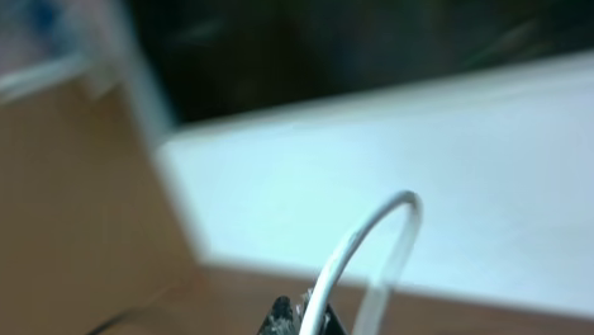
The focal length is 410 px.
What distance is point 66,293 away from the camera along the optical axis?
2.902 ft

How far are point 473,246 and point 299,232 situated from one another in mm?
372

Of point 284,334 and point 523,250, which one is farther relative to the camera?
point 523,250

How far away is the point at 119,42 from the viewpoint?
0.98 meters

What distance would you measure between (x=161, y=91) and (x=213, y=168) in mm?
246

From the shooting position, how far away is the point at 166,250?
1.07 meters

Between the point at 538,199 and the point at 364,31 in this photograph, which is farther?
the point at 364,31

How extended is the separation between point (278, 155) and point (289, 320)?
77.9cm

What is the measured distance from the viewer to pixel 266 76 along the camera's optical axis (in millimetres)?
847

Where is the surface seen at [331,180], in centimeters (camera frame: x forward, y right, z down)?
(80.1, 6.6, 2.7)

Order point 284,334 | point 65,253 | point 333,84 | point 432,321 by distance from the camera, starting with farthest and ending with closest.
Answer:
point 65,253, point 333,84, point 432,321, point 284,334

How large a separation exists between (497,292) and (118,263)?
32.42 inches

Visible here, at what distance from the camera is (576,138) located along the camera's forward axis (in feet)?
1.74

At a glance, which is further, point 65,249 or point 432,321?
point 65,249

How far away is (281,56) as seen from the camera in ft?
2.65

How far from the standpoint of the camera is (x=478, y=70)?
2.024 feet

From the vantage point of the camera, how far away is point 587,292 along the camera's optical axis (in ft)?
1.98

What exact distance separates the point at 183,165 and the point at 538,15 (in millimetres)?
826

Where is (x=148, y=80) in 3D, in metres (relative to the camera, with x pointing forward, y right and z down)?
(1.037, -0.373, -0.218)

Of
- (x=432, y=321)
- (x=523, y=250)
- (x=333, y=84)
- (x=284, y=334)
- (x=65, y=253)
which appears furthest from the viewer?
(x=65, y=253)

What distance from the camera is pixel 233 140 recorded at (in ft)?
3.00

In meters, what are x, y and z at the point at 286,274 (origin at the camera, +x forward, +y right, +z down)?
(0.960, -0.024, 0.253)

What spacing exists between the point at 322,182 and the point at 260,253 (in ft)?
1.07
